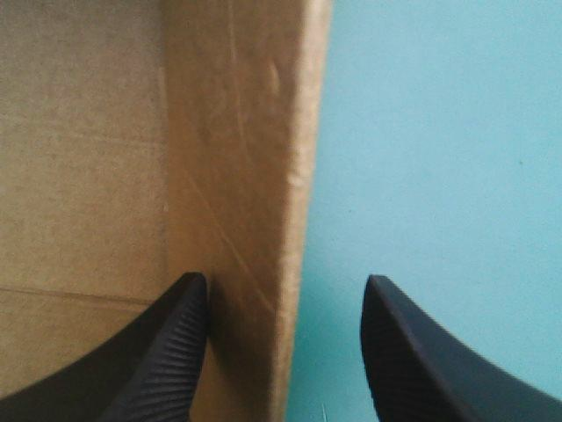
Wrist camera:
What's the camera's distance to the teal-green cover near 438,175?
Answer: About 22.4 centimetres.
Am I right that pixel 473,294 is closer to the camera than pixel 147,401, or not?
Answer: no
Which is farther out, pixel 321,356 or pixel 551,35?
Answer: Pixel 551,35, it's more distant.
